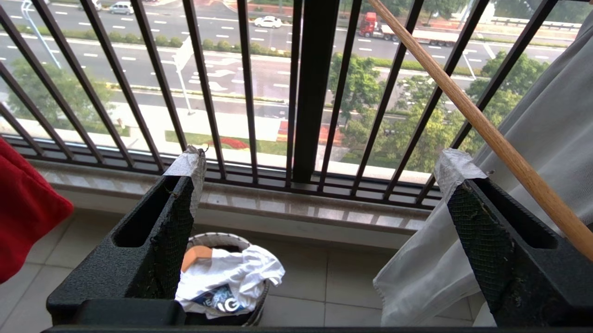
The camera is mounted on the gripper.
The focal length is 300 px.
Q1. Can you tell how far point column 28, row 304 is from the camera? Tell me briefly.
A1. It's 1005 millimetres away.

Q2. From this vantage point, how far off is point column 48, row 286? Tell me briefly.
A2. Around 1045 millimetres.

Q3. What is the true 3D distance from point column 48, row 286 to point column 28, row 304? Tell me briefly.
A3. They're about 68 millimetres apart.

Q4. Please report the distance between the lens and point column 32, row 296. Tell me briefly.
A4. That's 1021 millimetres.

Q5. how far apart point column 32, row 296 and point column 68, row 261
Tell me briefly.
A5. About 139 millimetres.

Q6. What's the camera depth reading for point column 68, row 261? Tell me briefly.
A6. I'd say 1094 millimetres.

